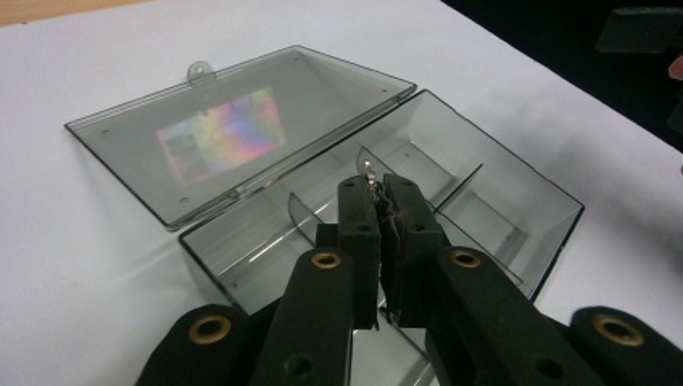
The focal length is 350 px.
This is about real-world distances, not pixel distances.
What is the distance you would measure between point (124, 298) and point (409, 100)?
0.631 ft

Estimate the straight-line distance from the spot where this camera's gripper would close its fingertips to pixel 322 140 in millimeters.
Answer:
86

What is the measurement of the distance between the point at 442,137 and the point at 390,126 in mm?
39

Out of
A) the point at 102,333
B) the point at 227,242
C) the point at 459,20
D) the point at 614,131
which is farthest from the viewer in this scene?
the point at 459,20

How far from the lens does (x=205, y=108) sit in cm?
23.9

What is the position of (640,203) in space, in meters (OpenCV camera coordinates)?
(0.252, 0.008, 0.293)

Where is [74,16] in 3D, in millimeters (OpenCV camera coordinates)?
(-203, -135, 264)

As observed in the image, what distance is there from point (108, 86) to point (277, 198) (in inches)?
5.61

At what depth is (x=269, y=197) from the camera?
20.3cm

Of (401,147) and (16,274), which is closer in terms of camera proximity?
(16,274)

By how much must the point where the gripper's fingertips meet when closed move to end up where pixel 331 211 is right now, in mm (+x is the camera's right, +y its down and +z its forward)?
(-16, 3, 99)

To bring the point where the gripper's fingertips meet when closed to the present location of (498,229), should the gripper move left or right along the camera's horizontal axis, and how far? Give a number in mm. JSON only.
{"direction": "right", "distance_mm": 97}

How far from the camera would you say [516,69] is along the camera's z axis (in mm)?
379

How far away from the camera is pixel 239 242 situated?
18.8 cm

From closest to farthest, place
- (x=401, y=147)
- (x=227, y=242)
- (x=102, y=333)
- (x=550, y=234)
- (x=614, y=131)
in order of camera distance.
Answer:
(x=102, y=333)
(x=227, y=242)
(x=550, y=234)
(x=401, y=147)
(x=614, y=131)

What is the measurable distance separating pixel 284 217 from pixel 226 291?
76mm

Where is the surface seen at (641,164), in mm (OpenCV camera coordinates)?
(285, -27, 329)

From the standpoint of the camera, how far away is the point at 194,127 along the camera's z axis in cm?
22.7

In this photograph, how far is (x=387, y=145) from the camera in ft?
0.848

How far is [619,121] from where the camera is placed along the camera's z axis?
1.204ft

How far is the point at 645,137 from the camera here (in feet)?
1.183

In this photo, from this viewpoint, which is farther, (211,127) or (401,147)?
(401,147)

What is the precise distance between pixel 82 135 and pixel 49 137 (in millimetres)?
17

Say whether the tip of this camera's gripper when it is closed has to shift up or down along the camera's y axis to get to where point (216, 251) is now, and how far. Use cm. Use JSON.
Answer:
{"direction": "down", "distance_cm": 2.3}

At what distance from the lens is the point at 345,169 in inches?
9.09

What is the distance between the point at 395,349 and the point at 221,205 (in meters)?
0.110
